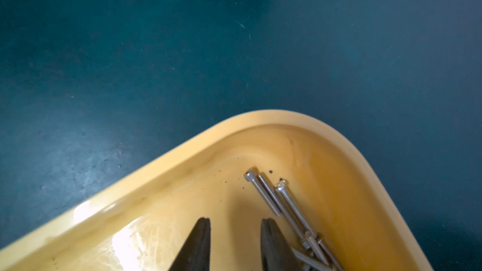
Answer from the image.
Prompt: Report the distance the screws seen at x=290, y=201 lies ahead of the fingertips along the gripper's heading. I need it in cm. Reply in plain English.
Response: 4cm in the pointing direction.

Prompt: How much lateral travel brings the tool tip in line with the screws seen at x=290, y=201, in cm? Reply in plain English.
Response: 4cm to the right, roughly.

